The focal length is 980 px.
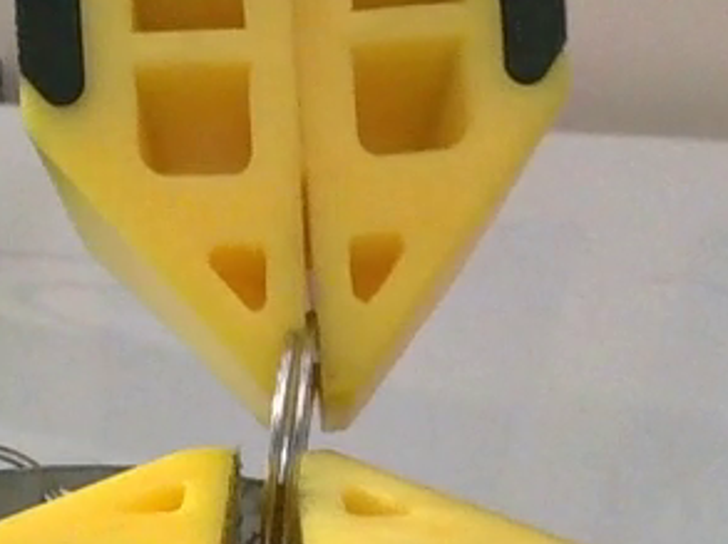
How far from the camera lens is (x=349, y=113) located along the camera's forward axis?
8.9 centimetres

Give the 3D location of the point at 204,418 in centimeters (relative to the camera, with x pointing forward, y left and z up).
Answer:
(42.8, 6.9, -6.3)

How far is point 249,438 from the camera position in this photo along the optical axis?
42.2cm

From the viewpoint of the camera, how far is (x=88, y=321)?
467mm

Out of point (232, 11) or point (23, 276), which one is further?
point (23, 276)

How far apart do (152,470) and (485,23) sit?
5.0 cm

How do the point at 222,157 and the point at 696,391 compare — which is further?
the point at 696,391

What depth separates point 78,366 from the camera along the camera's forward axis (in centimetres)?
44.0

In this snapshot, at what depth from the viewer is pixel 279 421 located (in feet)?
0.288

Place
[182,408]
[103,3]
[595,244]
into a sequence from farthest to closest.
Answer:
[595,244], [182,408], [103,3]

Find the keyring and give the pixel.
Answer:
(289, 416)

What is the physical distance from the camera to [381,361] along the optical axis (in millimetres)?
92

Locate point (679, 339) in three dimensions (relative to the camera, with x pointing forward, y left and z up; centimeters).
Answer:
(53.4, -16.1, -3.3)

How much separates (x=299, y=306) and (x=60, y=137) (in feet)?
0.087

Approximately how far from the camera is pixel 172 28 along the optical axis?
9.3 cm

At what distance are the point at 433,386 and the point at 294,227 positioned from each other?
0.389 m

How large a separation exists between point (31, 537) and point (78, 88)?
3.8 centimetres

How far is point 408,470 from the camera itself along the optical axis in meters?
0.426
